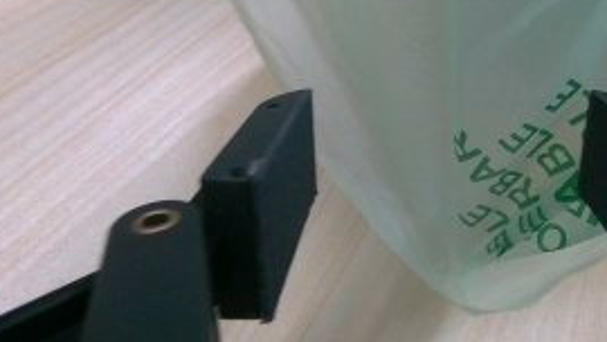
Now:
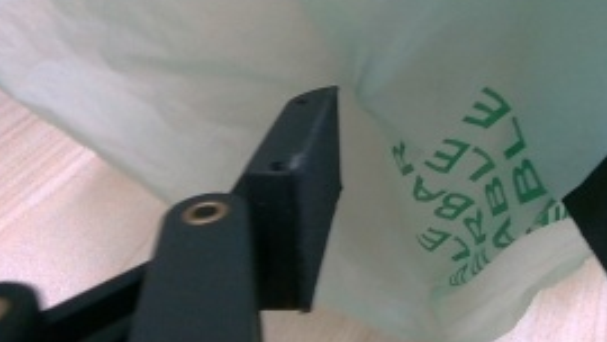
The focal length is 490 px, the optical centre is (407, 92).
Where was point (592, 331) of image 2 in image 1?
out of view
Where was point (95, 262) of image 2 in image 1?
hidden
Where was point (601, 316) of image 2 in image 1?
out of view
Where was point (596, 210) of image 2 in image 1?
on the gripper
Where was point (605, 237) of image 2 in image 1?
on the gripper
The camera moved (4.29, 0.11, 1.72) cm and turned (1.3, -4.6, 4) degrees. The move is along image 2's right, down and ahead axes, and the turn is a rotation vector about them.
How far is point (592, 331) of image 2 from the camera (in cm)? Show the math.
In image 1: out of view, so can't triangulate
Estimated depth ≈ 16.1 cm
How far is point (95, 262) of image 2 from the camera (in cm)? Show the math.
In image 1: hidden, so can't triangulate
Estimated depth ≈ 14.7 cm
